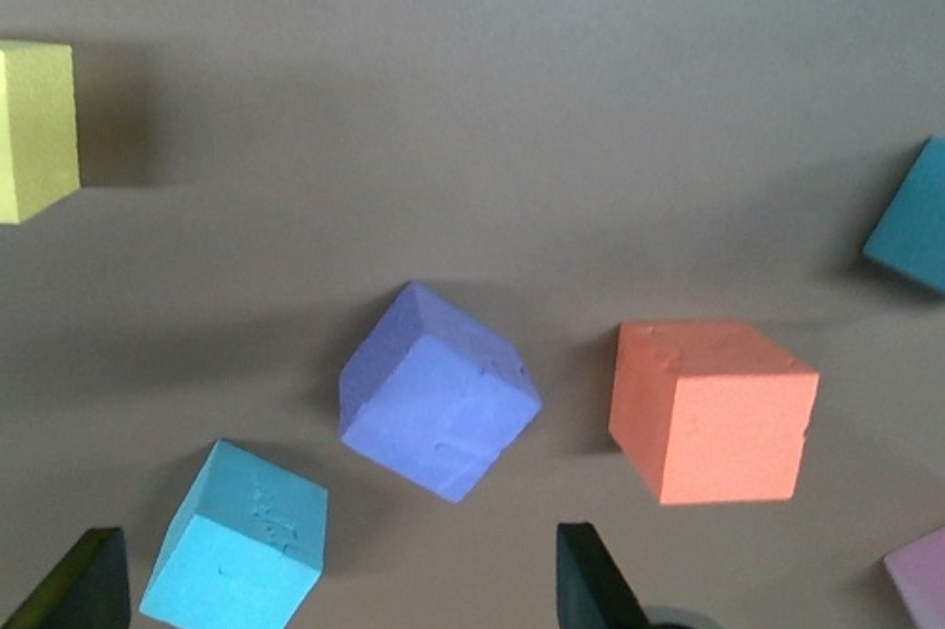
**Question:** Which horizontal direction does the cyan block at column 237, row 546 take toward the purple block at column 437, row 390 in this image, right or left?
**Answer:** Right

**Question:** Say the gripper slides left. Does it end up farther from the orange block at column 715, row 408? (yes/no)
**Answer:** Yes

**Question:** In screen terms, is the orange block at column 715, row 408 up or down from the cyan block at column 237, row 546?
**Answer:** Up

